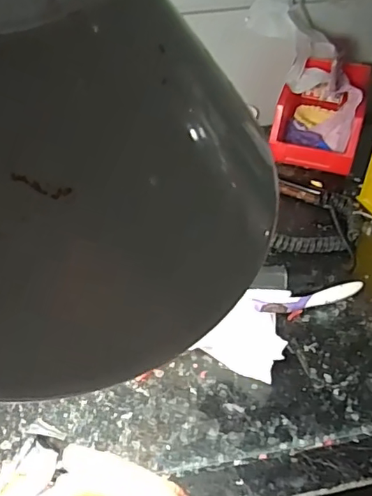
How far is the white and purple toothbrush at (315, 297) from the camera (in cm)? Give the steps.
Edges: (255, 308), (363, 287)
Actual size across the line of sight ≈ 10.5 cm
Size in the image = √((363 − 255)² + (308 − 287)²) = 110 px
Focal length ≈ 520 px
Depth = focal length × actual size / size in the image = 520 × 10.5 / 110 = 49.6 cm
